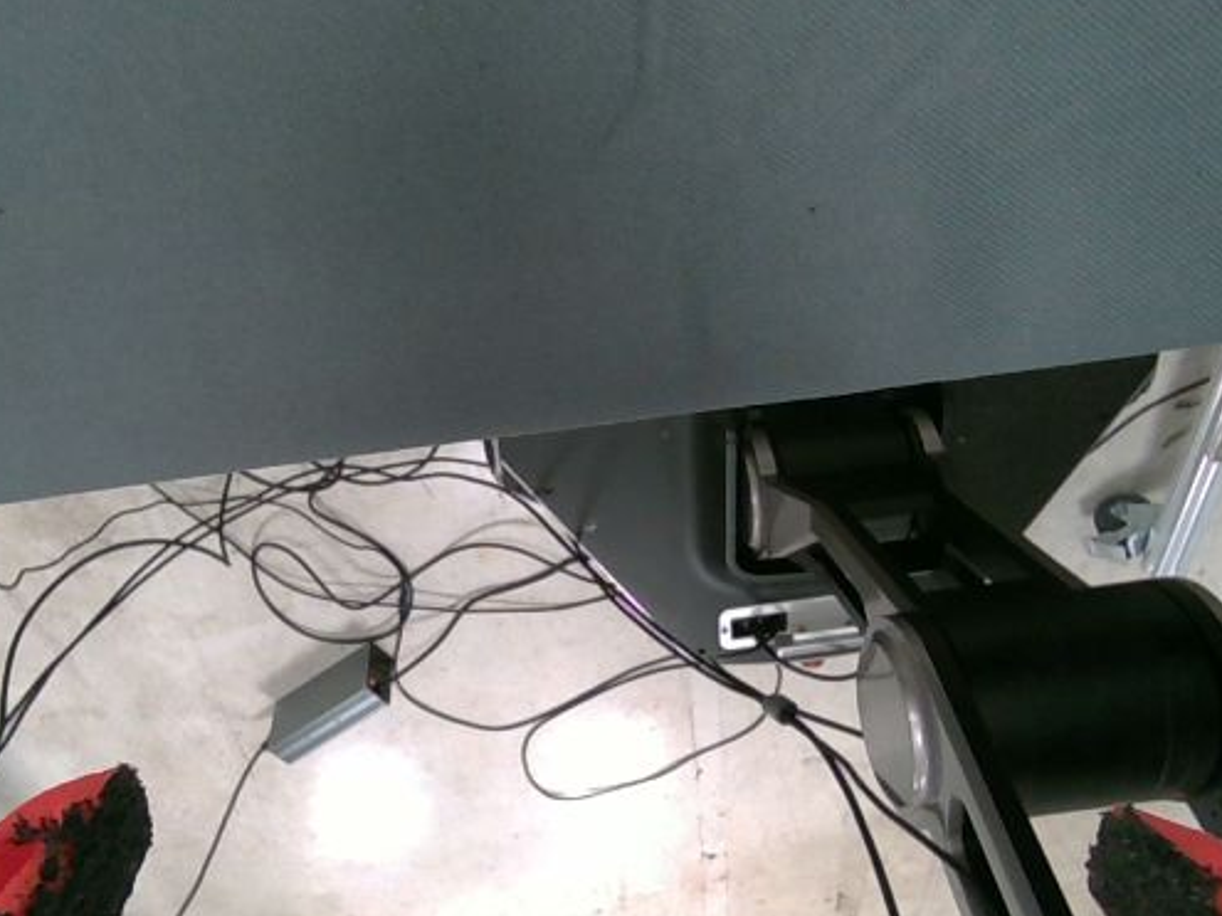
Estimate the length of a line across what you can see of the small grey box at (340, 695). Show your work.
Real size ≈ 22.0 cm
Edge pixels: (269, 739), (392, 664)
Size in the image = √((392 - 269)² + (739 - 664)²) = 144 px
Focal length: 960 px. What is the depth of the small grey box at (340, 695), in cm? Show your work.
Distance = focal length · real size / size in the image = 960 · 22.0 / 144 = 146.7 cm
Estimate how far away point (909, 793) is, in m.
0.52
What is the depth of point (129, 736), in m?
1.53
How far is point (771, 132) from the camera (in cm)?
18.2
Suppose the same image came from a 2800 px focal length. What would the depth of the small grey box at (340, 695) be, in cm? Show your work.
Distance = focal length · real size / size in the image = 2800 · 22.0 / 144 = 427.8 cm
